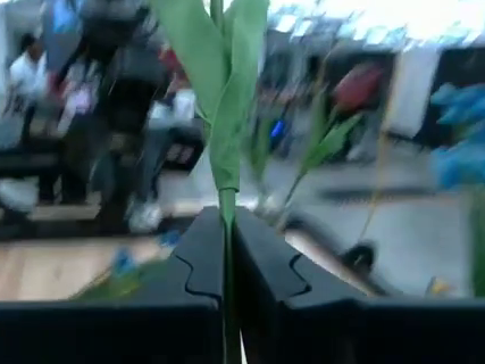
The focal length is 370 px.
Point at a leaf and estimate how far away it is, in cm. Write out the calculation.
Position in the image: (193, 34)
Edges: (168, 38), (209, 18)
Span in pixels = sqrt((209 - 168)**2 + (38 - 18)**2) = 46 px
True span ~ 1.4 cm
Distance from the camera = focal length * true span / span in pixels = 370 * 1.4 / 46 = 11.3 cm
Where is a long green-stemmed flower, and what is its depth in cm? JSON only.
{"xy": [216, 41], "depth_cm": 11.3}
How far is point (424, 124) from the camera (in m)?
5.562
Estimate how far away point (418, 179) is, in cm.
460.9
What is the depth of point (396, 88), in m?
5.494
